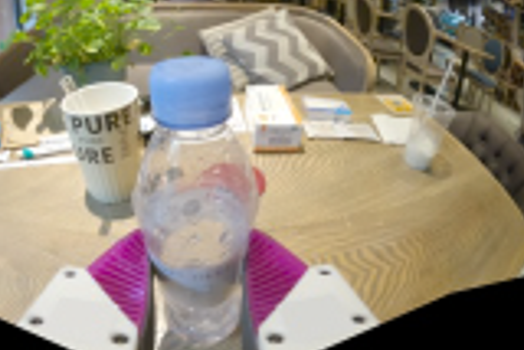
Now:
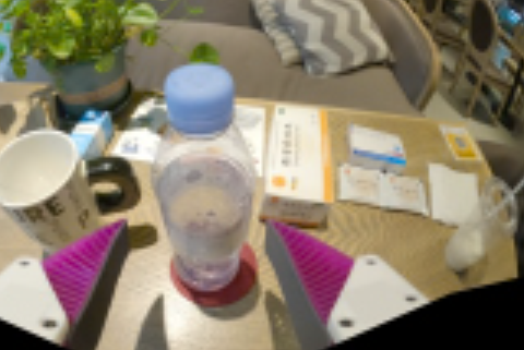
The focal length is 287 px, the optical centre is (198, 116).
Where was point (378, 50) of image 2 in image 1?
[317, 67]
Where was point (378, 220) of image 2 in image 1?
[341, 146]
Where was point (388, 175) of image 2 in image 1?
[340, 122]
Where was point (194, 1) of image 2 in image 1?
[152, 45]
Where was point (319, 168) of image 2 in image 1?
[287, 109]
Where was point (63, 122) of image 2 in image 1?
hidden
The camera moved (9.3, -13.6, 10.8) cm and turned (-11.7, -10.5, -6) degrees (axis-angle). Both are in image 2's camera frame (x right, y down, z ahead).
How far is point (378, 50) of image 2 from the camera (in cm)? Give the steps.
Same point in image 1: (317, 67)
Lens distortion: too large to triangulate
Depth by eye: about 94.5 cm
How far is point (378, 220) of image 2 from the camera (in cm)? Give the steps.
Same point in image 1: (341, 146)
Lens distortion: too large to triangulate
Depth by eye: about 28.6 cm
